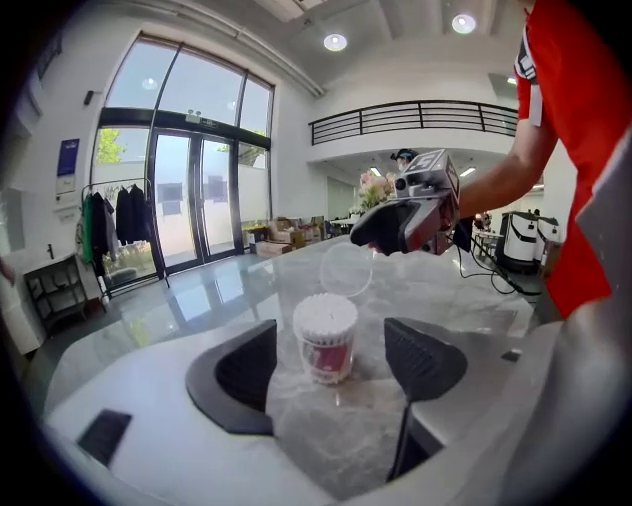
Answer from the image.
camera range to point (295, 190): 3.70 metres.
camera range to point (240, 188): 2.73 metres.
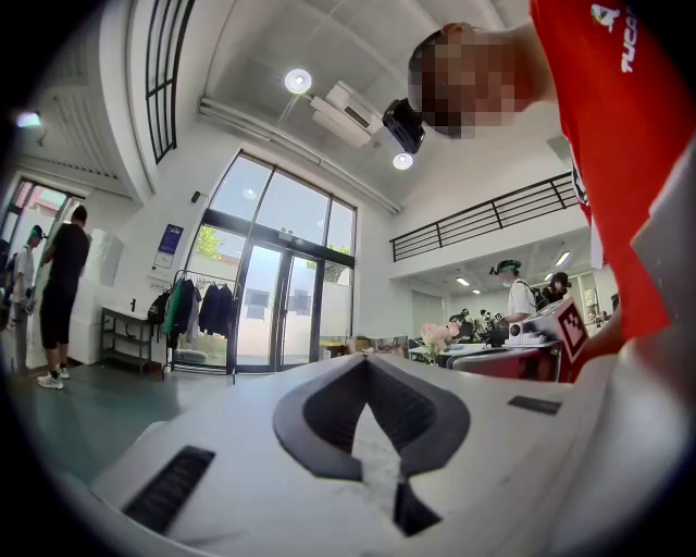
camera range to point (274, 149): 2.77 metres.
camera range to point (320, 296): 3.31 metres.
